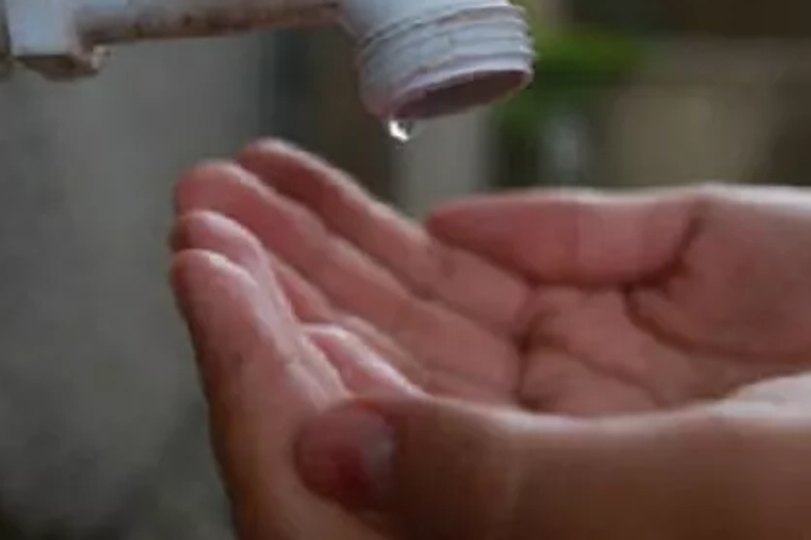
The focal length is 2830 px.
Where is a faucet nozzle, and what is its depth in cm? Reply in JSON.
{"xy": [445, 63], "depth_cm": 41.6}
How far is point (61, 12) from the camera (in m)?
0.417
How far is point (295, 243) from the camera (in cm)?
53.8
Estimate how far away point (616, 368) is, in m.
0.566
